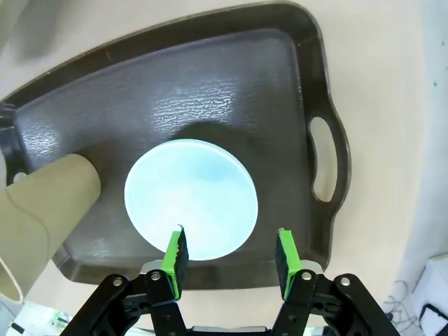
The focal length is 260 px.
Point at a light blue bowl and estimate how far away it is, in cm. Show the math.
Position in the image: (190, 199)
Edges: (126, 179), (256, 217)
Size in the image = sqrt((256 - 126)^2 + (217 - 179)^2) = 135 px
Real size ≈ 11.2 cm
Distance from the camera = focal length * real size / size in the image = 260 * 11.2 / 135 = 21.6 cm
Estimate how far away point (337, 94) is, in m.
0.214
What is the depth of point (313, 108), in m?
0.209
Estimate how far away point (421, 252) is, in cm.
136.1
